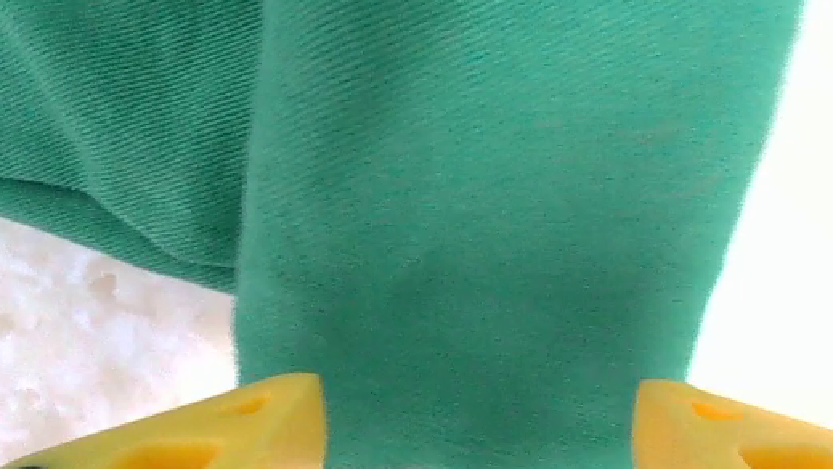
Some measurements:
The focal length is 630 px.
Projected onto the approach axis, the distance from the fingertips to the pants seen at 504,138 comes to 37 millimeters.
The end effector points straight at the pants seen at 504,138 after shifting 4 millimeters right and 28 millimeters up.
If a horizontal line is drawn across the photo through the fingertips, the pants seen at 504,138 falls above it.
